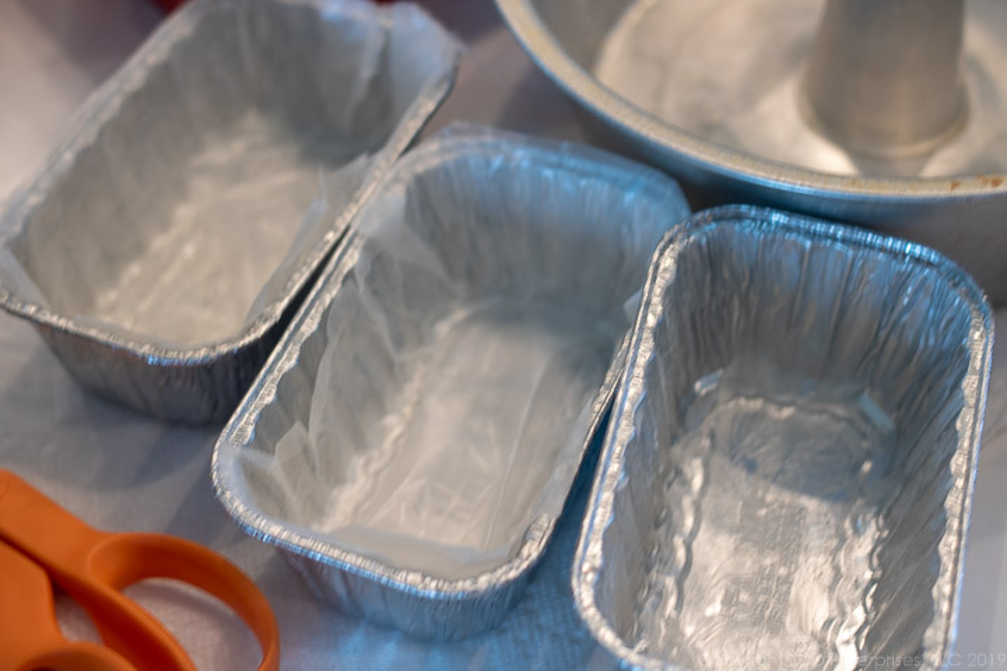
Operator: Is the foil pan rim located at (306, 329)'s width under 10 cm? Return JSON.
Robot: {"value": true}
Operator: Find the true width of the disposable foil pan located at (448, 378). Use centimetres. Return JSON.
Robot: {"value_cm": 9.4}
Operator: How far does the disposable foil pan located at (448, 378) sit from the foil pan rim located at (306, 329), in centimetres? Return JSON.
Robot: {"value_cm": 6.1}
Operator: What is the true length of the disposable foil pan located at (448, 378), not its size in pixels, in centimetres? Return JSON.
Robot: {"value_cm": 15.3}
